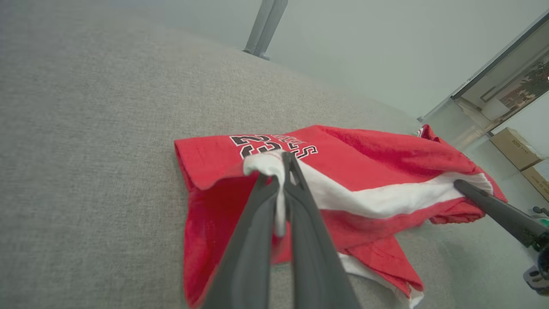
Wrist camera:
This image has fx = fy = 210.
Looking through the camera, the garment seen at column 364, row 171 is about 18.3 cm away.
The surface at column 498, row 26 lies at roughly 76.5 cm from the camera.
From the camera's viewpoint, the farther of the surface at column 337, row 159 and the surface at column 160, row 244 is the surface at column 337, row 159.
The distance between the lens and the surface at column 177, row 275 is 11.8 cm.
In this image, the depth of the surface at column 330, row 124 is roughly 29.7 cm.
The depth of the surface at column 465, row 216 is 21.5 cm.
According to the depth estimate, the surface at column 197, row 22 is 57.0 cm from the camera.
